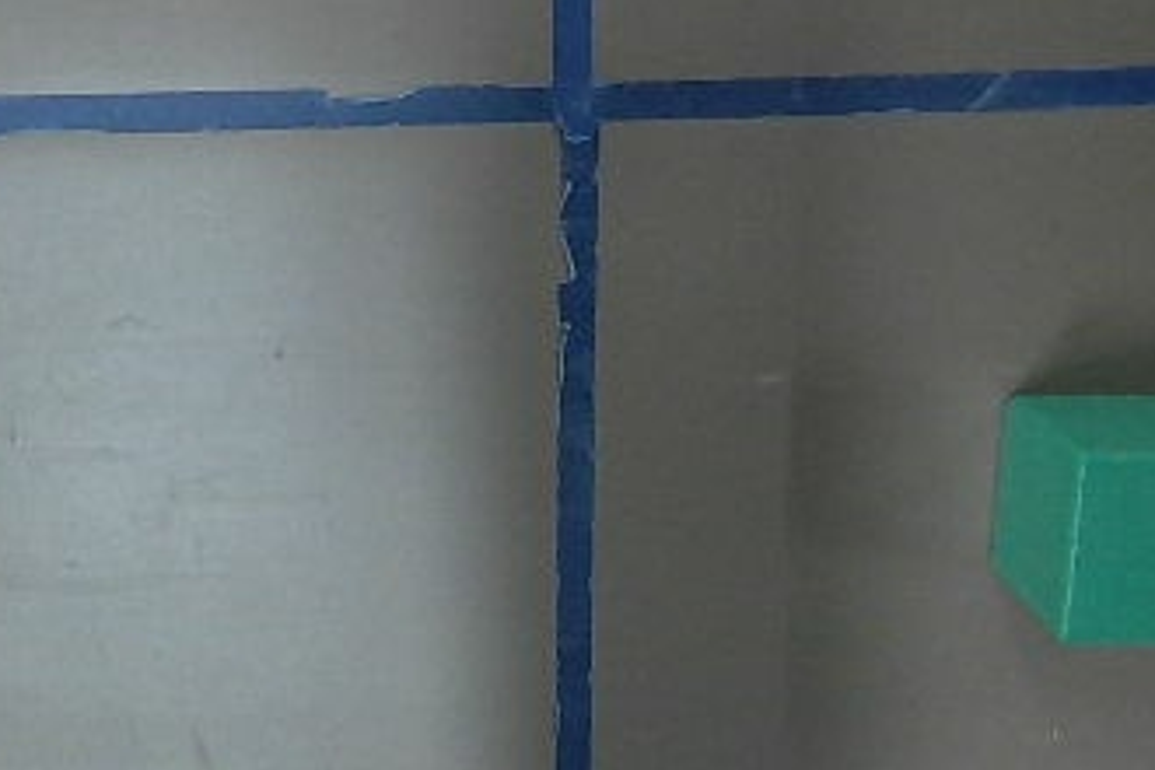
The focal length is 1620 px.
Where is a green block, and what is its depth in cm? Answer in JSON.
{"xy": [1135, 516], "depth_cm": 38.3}
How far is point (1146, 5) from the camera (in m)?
0.402
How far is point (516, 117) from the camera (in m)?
0.412
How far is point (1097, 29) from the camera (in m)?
0.403
